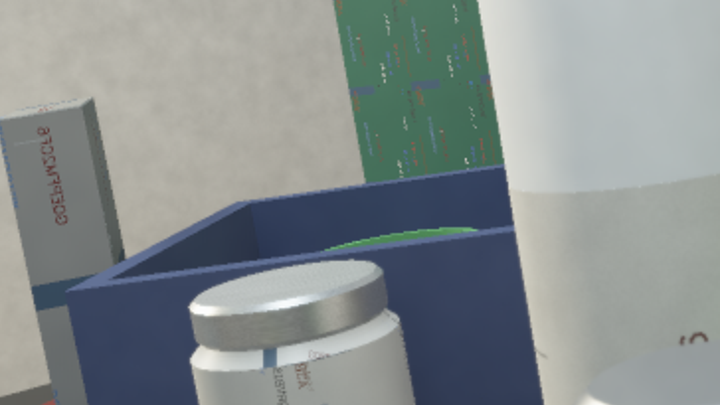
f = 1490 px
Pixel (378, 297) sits 50.6 cm from the camera.
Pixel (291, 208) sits 76.4 cm from the camera.
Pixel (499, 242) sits 54.7 cm from the camera.
